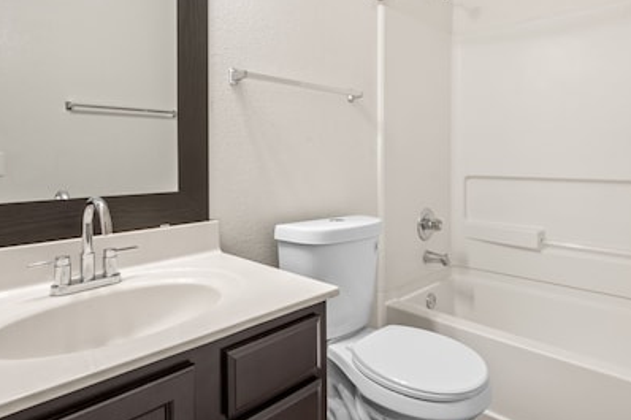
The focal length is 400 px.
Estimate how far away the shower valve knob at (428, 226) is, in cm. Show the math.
Edge pixels: (426, 208), (426, 240)
Physical size ≈ 17.2 cm
Apparent size = 240 - 208 = 32 px
Distance = focal length × physical size / apparent size = 400 × 17.2 / 32 = 215.0 cm
